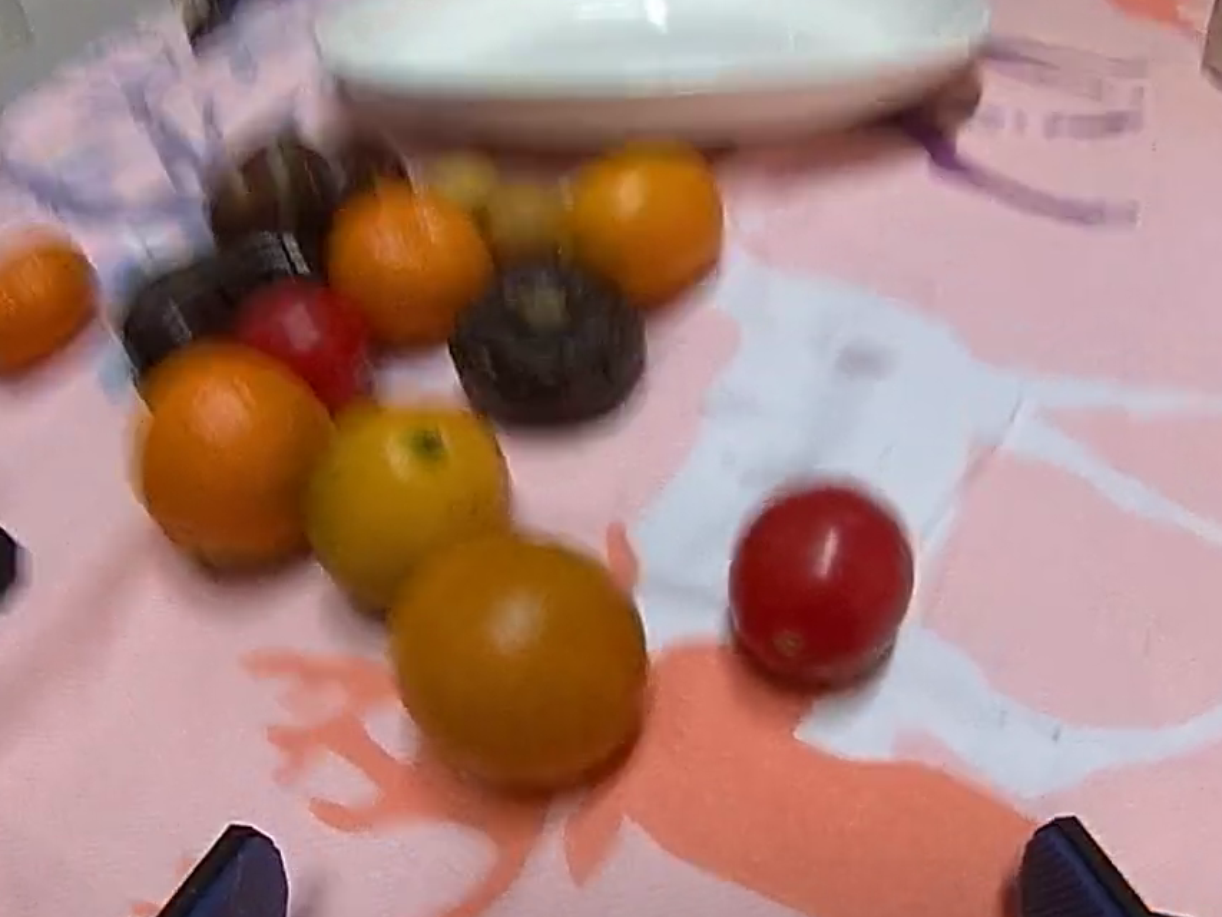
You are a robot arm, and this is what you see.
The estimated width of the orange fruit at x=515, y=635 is 4 cm.
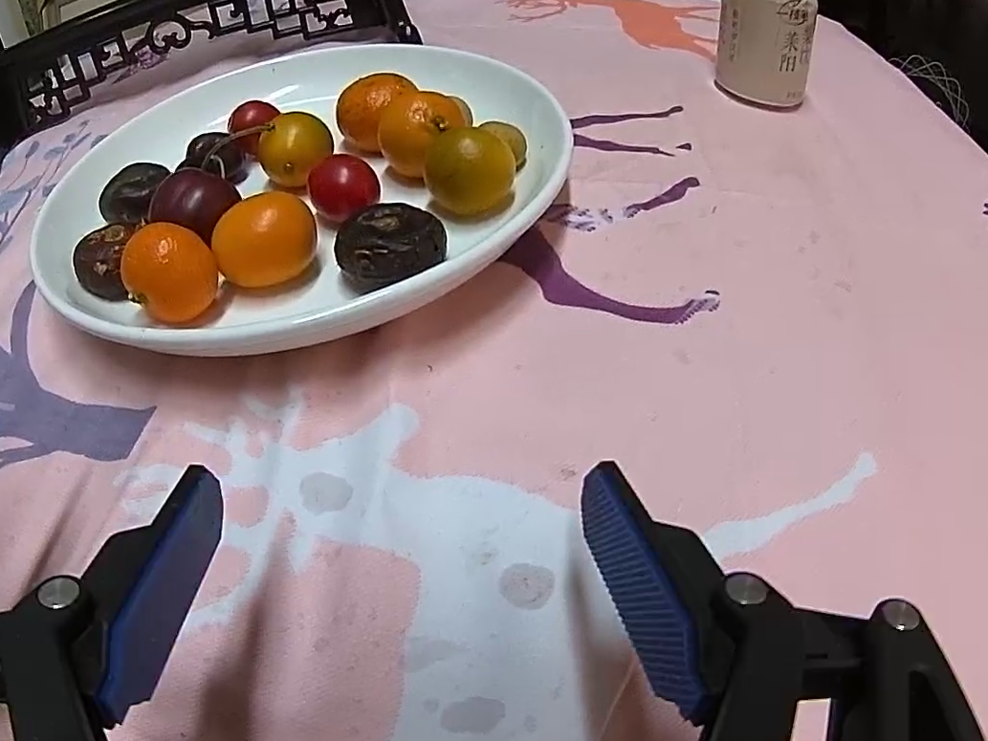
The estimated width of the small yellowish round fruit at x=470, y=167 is 4 cm.
